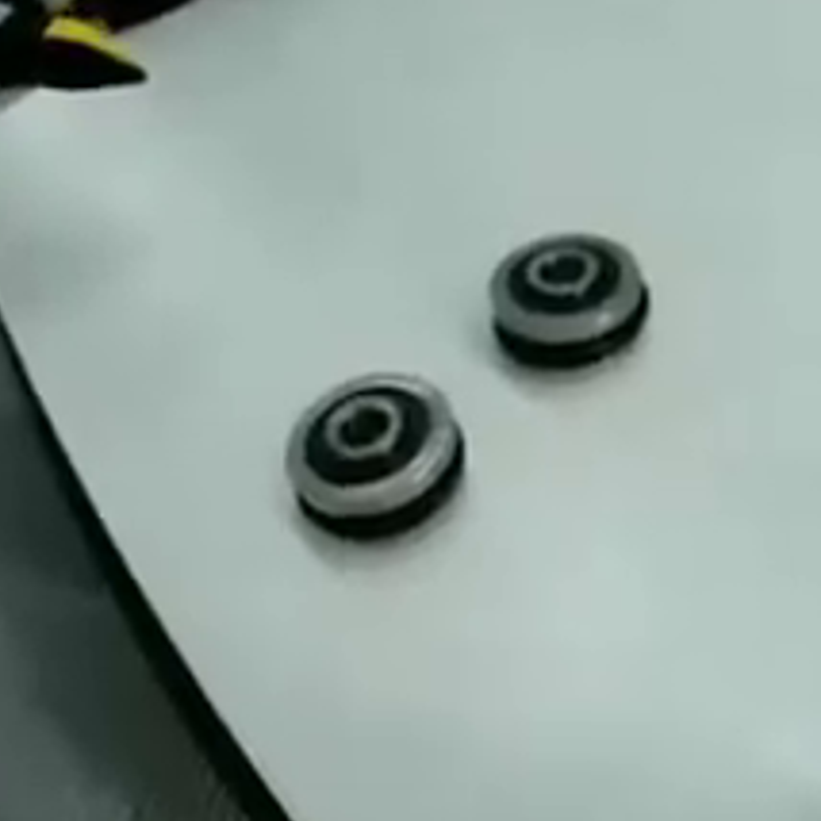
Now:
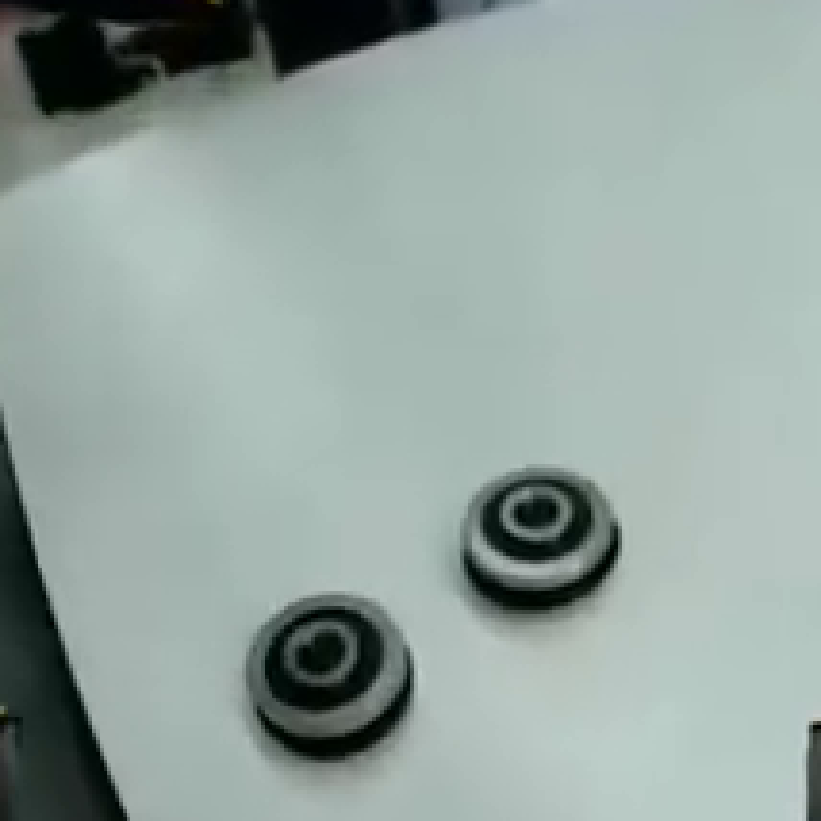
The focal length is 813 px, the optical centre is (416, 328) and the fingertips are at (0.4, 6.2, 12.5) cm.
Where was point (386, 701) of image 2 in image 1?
[436, 471]
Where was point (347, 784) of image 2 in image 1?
[402, 564]
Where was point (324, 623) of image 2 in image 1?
[363, 401]
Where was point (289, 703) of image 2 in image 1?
[334, 483]
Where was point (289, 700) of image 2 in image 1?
[334, 479]
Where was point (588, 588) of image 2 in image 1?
[620, 343]
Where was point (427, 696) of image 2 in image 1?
[476, 462]
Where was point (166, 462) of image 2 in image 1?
[173, 310]
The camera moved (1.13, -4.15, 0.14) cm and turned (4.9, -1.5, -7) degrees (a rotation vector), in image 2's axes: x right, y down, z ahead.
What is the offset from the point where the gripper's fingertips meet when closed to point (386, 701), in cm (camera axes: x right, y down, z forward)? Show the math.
Same point in image 1: (436, 471)
Lens distortion: too large to triangulate
Depth ≈ 18.0 cm
Right of the camera ≈ -0.7 cm
Down from the camera ≈ 8.9 cm
Offset = (right, down, depth) - fingertips = (-0.7, 8.9, 18.0) - (0.4, 6.2, 12.5) = (-1.1, 2.7, 5.5) cm
If I closed now, would that point be between the fingertips? no
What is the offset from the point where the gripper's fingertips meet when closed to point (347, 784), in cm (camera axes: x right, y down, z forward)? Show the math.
Same point in image 1: (402, 564)
Lens distortion: too large to triangulate
Depth ≈ 17.7 cm
Right of the camera ≈ -1.7 cm
Down from the camera ≈ 11.2 cm
Offset = (right, down, depth) - fingertips = (-1.7, 11.2, 17.7) - (0.4, 6.2, 12.5) = (-2.1, 5.0, 5.2) cm
If I closed now, would that point be between the fingertips? no
